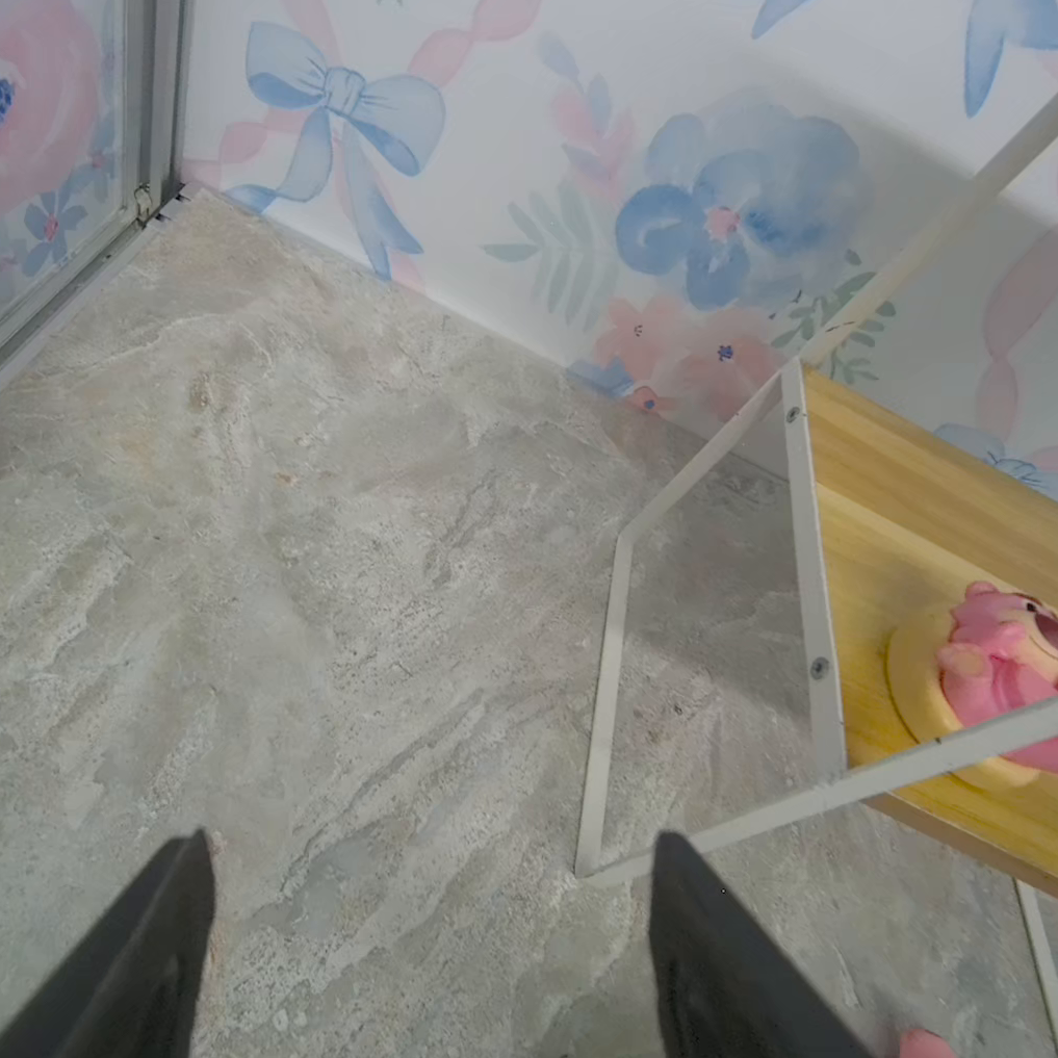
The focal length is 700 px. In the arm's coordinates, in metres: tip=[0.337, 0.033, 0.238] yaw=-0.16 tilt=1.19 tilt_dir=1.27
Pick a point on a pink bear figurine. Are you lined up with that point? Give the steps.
Pink bear figurine: pixel (1007, 655)
Going straight down, the gripper lands at: (222, 1009)
Offset right in the picture: about 0.204 m
Offset up in the picture: about 0.075 m
Picture right, in the arm's axes = (cos(yaw), sin(yaw)) = (cos(-0.16), sin(-0.16)) = (0.987, -0.159)
Picture up, in the arm's axes = (-sin(yaw), cos(yaw)) = (0.159, 0.987)
Move = offset right * picture right + offset up * picture up = 0.204 * (0.987, -0.159) + 0.075 * (0.159, 0.987) = (0.213, 0.042) m
Target = tip + move = (0.337, 0.033) + (0.213, 0.042) = (0.550, 0.075) m
Distance to move = sqrt(0.213^2 + 0.042^2) = 0.217 m
Lined up (within 0.02 m)? 0.217 >= 0.02, so no
